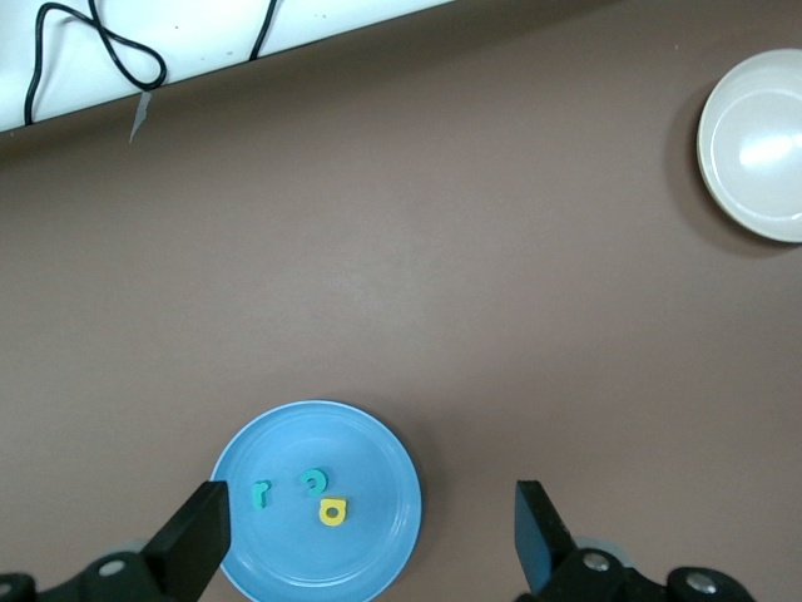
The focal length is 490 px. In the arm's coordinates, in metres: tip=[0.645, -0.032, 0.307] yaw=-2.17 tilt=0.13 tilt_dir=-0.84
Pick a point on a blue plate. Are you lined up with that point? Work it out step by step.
Blue plate: pixel (285, 557)
Going straight down, the gripper lands at: (386, 381)
Error right in the picture ≈ -0.099 m
Error up in the picture ≈ -0.165 m
Picture right, in the arm's axes = (cos(yaw), sin(yaw)) = (cos(-2.17), sin(-2.17)) = (-0.564, -0.826)
Picture up, in the arm's axes = (-sin(yaw), cos(yaw)) = (0.826, -0.564)
Move = error right × picture right + error up × picture up = -0.099 × (-0.564, -0.826) + (-0.165) × (0.826, -0.564) = (-0.080, 0.175) m
Goal = tip + move = (0.645, -0.032) + (-0.080, 0.175) = (0.565, 0.143) m
Distance to move = √((-0.080)² + 0.175²) = 0.192 m
Lined up (within 0.02 m)? 0.192 ≥ 0.02, so no
